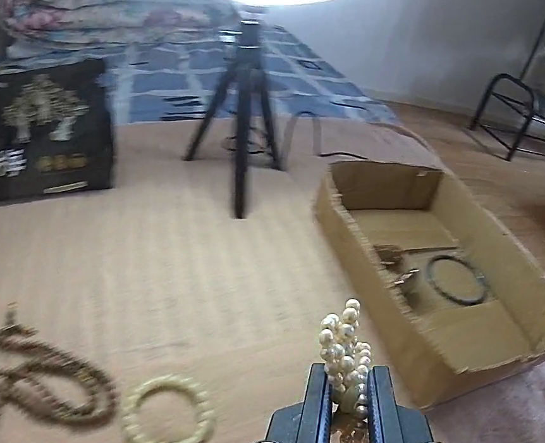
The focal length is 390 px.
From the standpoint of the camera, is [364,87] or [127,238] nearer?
[127,238]

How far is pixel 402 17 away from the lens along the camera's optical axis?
1.639m

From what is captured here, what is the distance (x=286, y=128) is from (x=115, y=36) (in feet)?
2.354

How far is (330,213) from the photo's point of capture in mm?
371

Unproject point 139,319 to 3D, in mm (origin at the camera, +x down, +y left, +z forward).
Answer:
(74, 108, 292)

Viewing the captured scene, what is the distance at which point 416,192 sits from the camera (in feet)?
1.488

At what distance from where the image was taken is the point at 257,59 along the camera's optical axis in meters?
0.384

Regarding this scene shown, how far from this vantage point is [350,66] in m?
1.770

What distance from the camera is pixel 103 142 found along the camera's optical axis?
1.282 feet

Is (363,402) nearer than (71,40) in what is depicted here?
Yes

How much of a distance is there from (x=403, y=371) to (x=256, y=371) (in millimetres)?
112

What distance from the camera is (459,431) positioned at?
0.790ft

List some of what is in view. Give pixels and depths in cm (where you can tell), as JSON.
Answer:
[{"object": "white pearl necklace", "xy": [345, 344]}, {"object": "cream bead bracelet", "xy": [165, 417]}, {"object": "cardboard box", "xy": [477, 340], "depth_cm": 30.7}, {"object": "black printed bag", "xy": [21, 131]}, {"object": "brown bead necklace", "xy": [16, 385]}]

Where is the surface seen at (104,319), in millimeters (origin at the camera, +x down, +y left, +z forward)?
(73, 138, 287)

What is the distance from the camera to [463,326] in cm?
32.0

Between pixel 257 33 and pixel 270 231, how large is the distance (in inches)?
8.16

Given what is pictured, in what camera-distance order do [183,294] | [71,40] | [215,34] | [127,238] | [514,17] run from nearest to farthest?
[183,294] < [127,238] < [71,40] < [215,34] < [514,17]
